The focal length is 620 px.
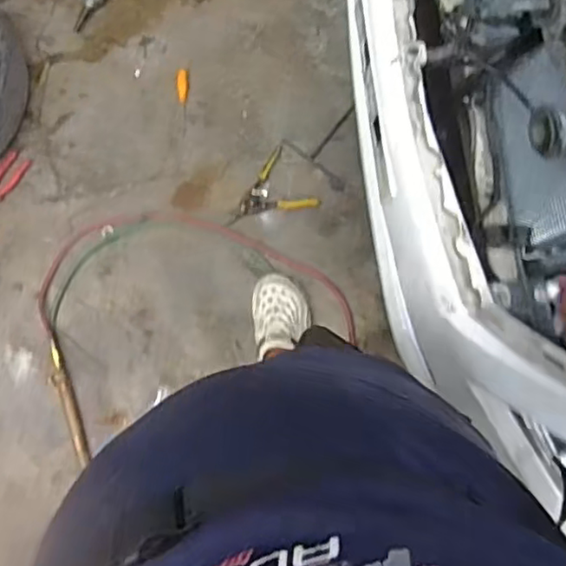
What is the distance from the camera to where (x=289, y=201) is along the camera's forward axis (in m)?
1.457

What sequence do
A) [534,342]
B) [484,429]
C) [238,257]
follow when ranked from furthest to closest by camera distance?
[238,257]
[484,429]
[534,342]

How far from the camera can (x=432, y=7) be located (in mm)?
1102

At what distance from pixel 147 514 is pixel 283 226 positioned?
1.162m

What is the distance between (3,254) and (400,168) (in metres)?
0.974

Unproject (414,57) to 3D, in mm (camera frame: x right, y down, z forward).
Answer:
(203, -352, 915)

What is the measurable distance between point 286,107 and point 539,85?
0.713 metres

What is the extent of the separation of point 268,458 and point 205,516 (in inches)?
1.80

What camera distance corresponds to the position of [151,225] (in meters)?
1.466

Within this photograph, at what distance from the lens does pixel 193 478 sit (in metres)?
0.352

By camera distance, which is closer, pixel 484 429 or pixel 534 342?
pixel 534 342

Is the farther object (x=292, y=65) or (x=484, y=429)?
(x=292, y=65)

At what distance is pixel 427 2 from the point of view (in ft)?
3.624

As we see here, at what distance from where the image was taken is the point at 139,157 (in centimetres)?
147.7

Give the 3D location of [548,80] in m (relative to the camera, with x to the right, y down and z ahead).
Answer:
(0.381, -0.298, 0.874)

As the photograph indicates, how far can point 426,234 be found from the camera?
889 millimetres

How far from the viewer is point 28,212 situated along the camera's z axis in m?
1.446

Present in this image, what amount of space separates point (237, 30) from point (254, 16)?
6.2cm

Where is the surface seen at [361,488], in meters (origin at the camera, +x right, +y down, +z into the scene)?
(0.035, 0.090, 0.318)

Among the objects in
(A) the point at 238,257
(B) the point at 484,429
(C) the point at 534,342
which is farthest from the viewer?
(A) the point at 238,257

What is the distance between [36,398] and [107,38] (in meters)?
0.884

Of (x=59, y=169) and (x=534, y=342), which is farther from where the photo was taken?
(x=59, y=169)

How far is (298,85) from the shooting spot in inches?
58.52
